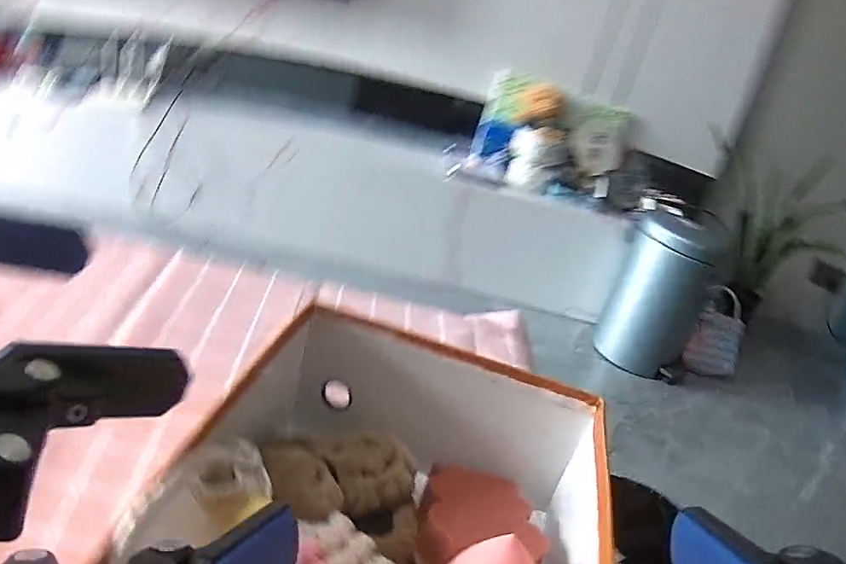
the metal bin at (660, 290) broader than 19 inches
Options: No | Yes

No

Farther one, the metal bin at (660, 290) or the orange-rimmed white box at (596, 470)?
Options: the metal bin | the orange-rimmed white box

the metal bin

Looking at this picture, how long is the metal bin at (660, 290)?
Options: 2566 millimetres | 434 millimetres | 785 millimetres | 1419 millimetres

434 millimetres

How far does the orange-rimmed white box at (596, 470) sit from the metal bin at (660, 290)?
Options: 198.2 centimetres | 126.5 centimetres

126.5 centimetres

